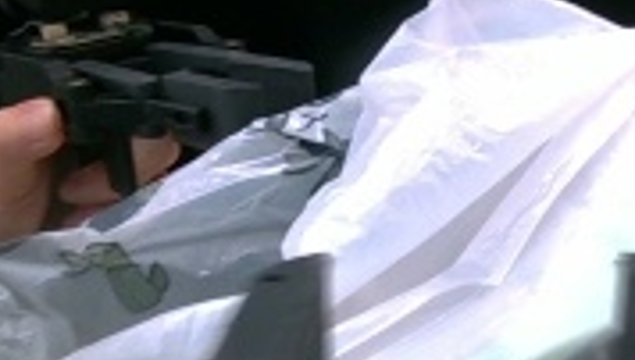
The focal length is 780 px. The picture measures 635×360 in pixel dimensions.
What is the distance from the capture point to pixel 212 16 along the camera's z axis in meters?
1.32

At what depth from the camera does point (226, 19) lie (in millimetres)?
1336

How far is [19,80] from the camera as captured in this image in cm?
30.6

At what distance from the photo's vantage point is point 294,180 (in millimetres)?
229

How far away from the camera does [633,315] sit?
0.10 metres

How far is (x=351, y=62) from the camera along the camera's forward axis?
1433 millimetres

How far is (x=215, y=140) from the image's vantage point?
26.2 cm

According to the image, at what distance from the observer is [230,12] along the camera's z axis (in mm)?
1333

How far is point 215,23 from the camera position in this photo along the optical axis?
133.4 cm
